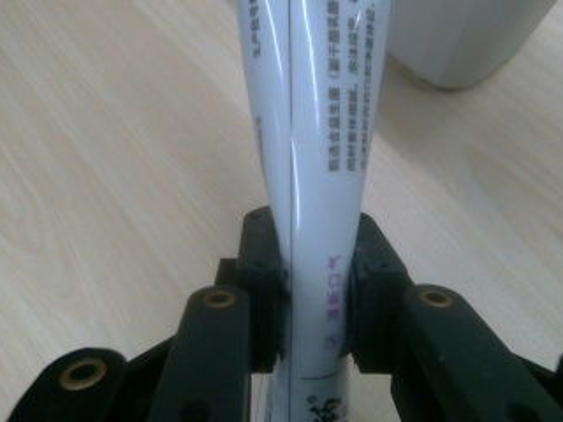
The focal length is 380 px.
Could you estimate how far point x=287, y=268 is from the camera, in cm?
7.9
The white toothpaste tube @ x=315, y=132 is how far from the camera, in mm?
72
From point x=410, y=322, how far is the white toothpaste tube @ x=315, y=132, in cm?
3.8
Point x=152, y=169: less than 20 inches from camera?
Yep.
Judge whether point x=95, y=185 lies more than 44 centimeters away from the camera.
Nope.
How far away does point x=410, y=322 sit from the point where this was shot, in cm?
6.7
